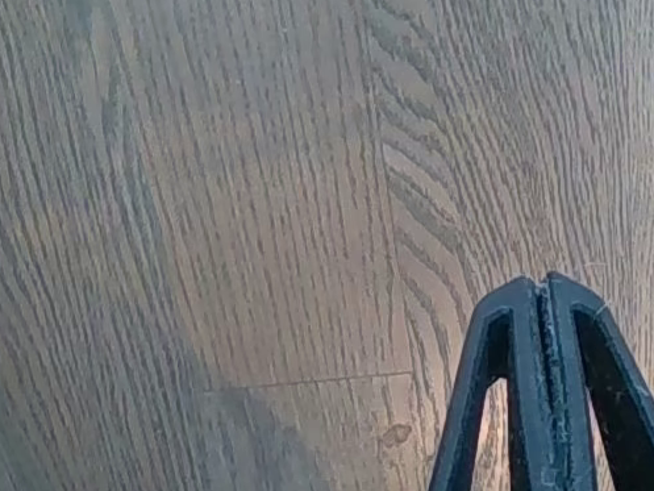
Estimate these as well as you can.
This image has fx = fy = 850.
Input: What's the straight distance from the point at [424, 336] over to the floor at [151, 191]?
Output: Roughly 16.6 centimetres.
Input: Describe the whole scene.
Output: The camera looks at a brownish-grey wooden surface with nothing resting on it. Dark gripper fingers come in at the lower right with their tips together, and a soft shadow falls across the lower left.
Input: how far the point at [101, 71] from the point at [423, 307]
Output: About 20.3 centimetres, straight-line.
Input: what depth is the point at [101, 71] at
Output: Depth: 46.3 centimetres.
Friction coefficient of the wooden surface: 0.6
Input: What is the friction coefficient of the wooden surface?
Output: 0.6
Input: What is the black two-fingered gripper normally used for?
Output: It is used to grasp and hold objects.
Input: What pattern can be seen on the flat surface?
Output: Dark, streaky wood grain
